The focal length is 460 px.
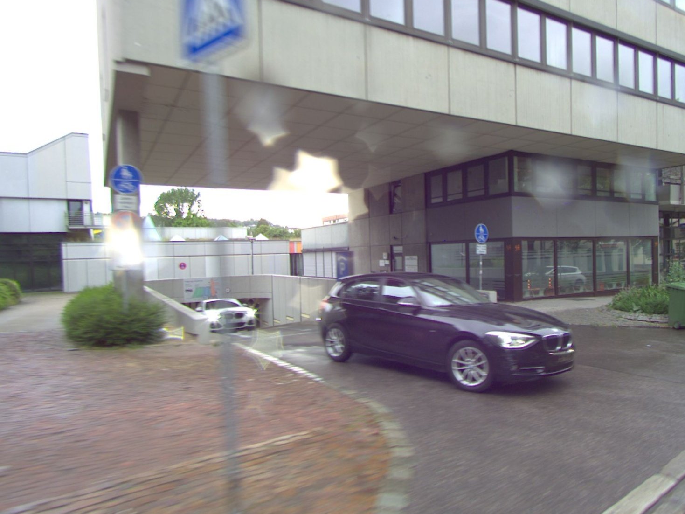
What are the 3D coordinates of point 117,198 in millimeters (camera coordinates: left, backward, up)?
(4419, -9396, 1108)

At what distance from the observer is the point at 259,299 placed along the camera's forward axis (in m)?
34.6

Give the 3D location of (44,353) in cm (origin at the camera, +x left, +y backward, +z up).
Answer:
(530, -853, -165)

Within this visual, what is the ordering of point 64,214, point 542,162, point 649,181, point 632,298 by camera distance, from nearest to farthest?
point 632,298
point 542,162
point 649,181
point 64,214

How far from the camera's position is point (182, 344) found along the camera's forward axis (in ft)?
31.8

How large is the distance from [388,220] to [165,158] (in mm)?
11049

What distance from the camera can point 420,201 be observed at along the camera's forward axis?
21181 millimetres

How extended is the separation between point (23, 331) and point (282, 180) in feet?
43.0

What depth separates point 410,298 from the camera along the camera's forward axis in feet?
20.6

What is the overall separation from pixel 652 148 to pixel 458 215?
7553 millimetres

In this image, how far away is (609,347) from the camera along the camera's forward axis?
8311mm

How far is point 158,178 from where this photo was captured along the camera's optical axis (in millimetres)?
21308

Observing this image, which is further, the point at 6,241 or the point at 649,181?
the point at 6,241

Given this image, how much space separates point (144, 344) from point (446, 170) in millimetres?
14286

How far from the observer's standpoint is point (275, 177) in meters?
21.5

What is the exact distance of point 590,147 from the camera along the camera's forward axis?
16604mm

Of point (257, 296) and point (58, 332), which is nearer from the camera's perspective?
point (58, 332)

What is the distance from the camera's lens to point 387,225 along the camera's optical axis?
23.7m

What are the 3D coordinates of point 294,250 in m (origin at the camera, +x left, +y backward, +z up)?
(4.92, -48.34, 0.66)

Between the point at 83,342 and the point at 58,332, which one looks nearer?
the point at 83,342

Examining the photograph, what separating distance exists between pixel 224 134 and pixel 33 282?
140 ft

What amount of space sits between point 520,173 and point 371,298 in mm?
13397

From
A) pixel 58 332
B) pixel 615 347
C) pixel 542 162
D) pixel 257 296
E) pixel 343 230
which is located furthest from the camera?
pixel 257 296
